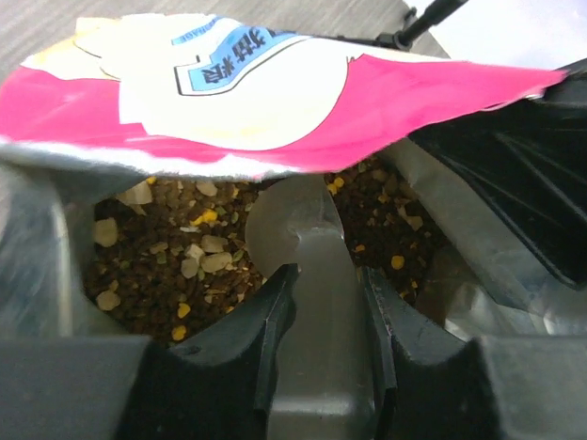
Give me the depth of the surface at 298,117. Give it in inches.
3.9

What's the z-distance of the surface at 23,398 from the camera in inches?
1.3

What's the distance between the surface at 23,398 and the surface at 374,367 in inches?
2.8

Q: distance between the surface at 298,117 and the surface at 161,284 in inches?
7.5

What's the camera depth reading for the surface at 374,367 in inches?
3.5

Quick one: depth of the surface at 161,284 in inches?
10.2

Distance of the surface at 164,232 from the lens in inches?
10.4

